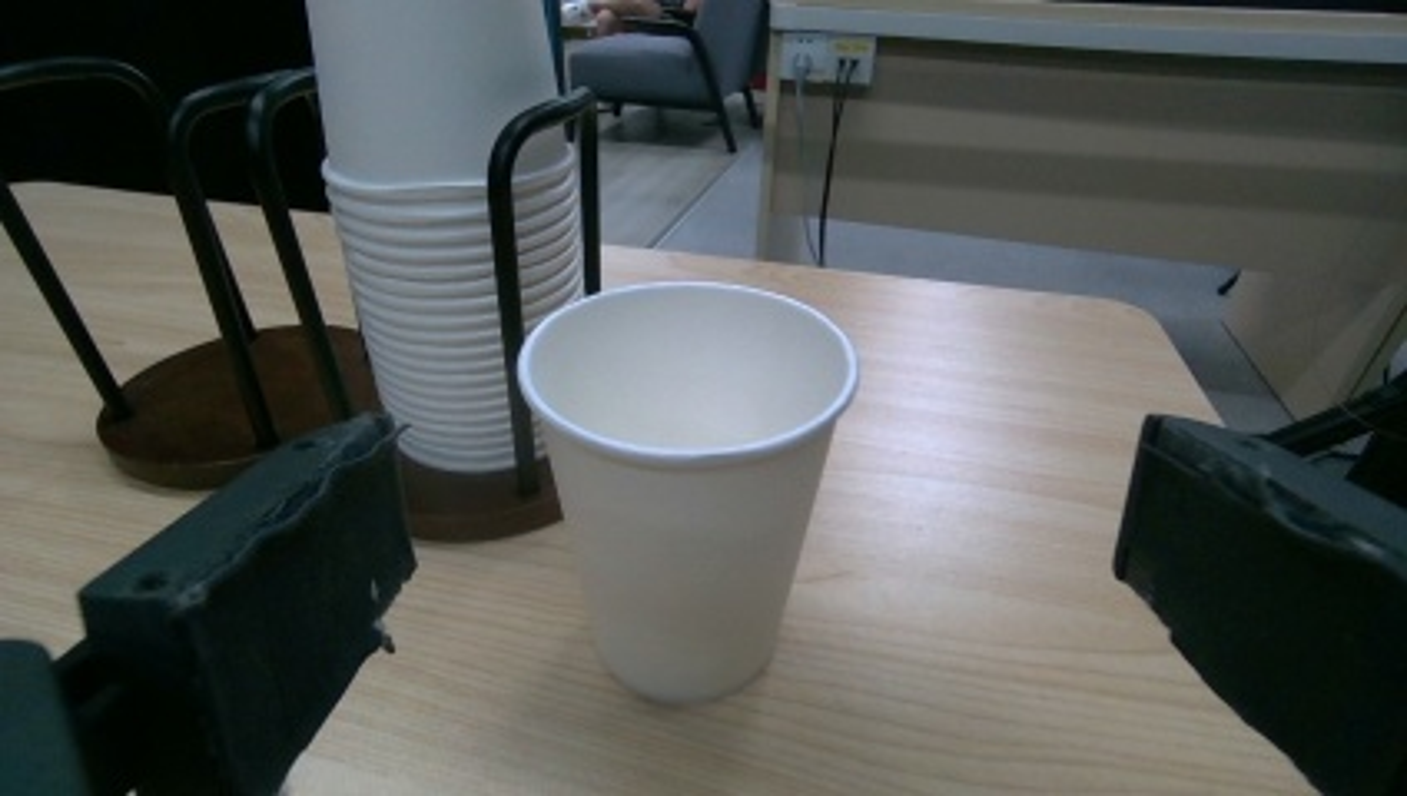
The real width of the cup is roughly 0.061 m.
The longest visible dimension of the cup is 0.101 m.
